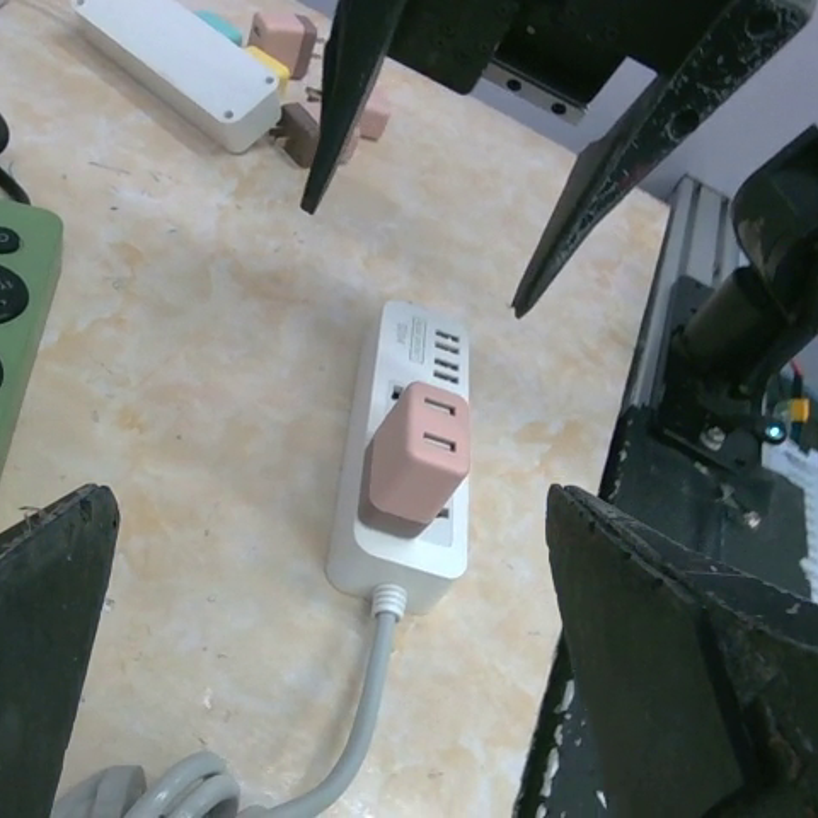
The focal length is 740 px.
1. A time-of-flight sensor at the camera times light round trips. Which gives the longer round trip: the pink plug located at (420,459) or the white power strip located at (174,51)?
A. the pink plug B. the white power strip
B
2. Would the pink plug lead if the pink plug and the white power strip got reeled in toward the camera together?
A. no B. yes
B
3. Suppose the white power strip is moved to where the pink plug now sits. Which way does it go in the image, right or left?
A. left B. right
B
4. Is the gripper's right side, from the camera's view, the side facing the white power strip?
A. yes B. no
B
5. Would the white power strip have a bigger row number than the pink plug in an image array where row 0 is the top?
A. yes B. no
B
